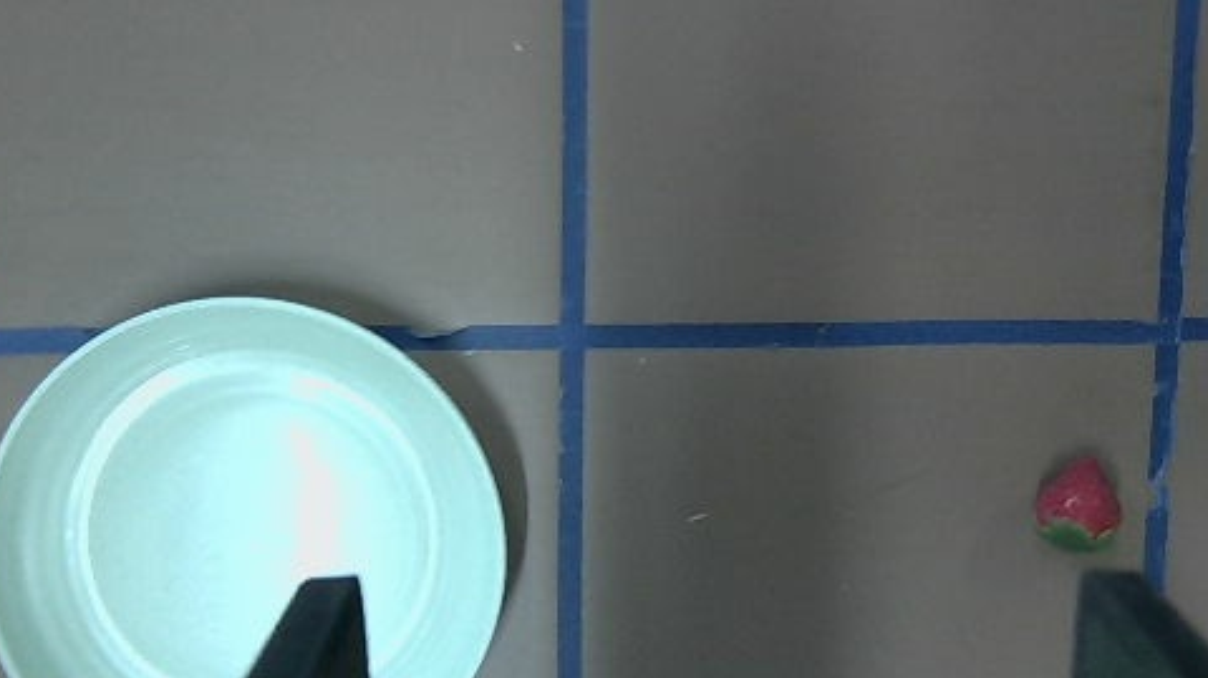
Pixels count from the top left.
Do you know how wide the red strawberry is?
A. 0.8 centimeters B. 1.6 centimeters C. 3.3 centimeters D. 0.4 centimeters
C

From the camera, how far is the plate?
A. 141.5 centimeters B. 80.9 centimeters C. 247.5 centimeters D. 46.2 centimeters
D

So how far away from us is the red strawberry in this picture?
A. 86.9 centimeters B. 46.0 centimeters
B

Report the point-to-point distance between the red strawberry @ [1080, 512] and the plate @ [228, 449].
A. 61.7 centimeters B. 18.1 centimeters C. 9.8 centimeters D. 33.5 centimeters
D

